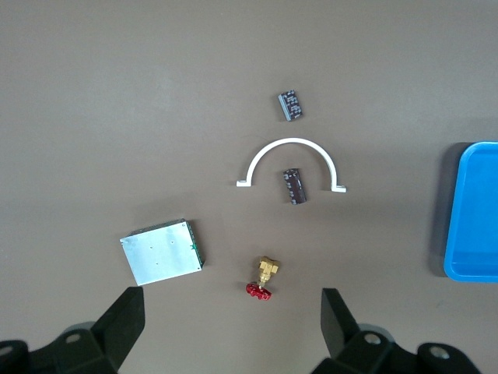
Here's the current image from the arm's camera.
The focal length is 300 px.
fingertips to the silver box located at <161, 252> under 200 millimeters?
Nope
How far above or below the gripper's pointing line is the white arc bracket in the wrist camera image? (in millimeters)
up by 41
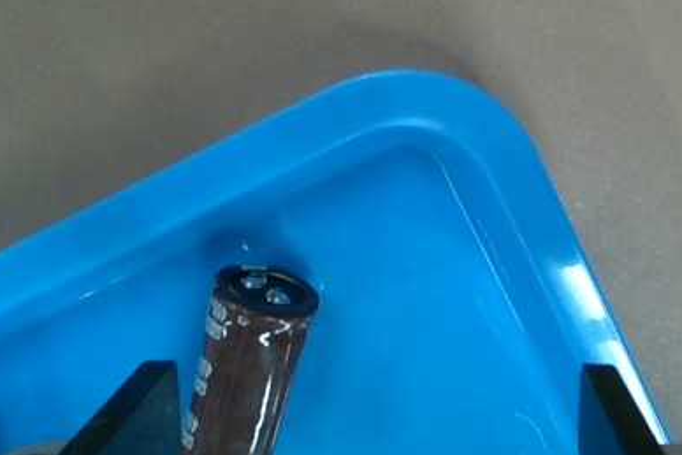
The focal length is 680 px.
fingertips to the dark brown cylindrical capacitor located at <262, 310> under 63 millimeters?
Yep
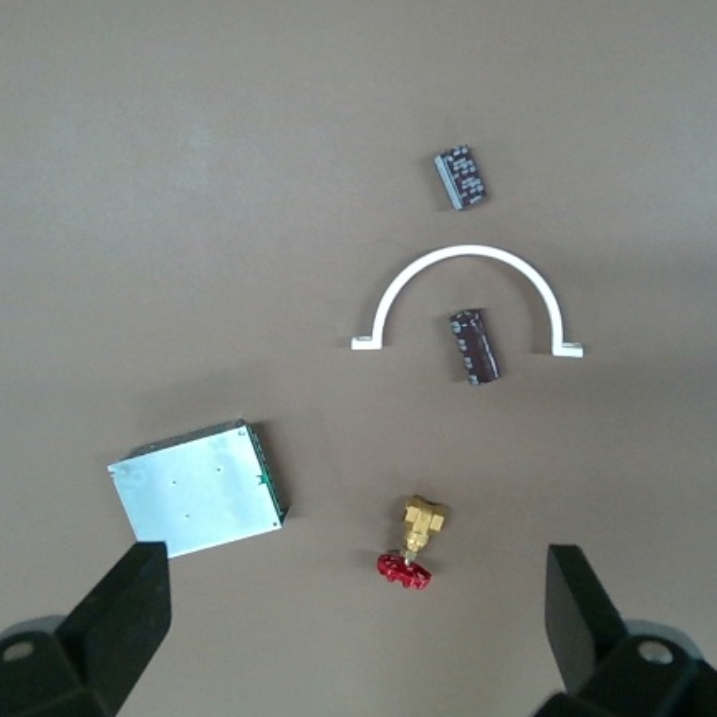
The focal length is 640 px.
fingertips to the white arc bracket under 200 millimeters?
Nope
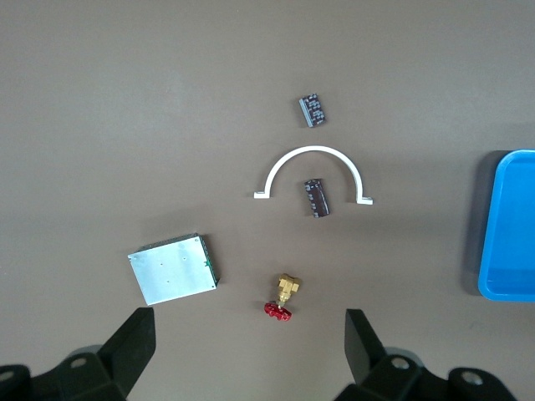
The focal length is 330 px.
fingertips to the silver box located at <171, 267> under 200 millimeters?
Nope
